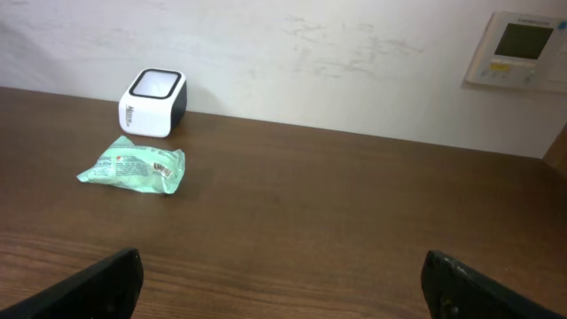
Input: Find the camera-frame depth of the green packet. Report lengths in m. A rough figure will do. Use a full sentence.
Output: The z-distance from the camera to the green packet is 0.35 m.
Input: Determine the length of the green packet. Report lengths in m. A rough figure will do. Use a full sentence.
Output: The longest visible dimension of the green packet is 0.11 m.
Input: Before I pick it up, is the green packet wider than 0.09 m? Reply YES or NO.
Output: NO
